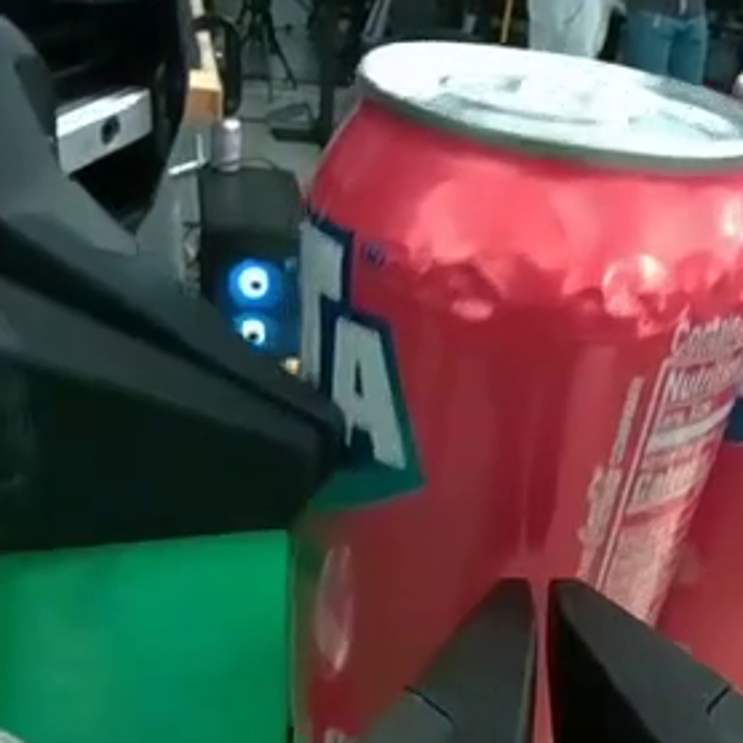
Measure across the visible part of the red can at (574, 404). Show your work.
Real size ≈ 5.1 cm
Endpoints: (338, 401), (728, 407)
Size in pixels = sqrt((728 - 338)^2 + (407 - 401)^2) = 390 px
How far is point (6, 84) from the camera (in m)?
0.121
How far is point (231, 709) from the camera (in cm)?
35.2
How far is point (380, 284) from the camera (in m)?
0.099
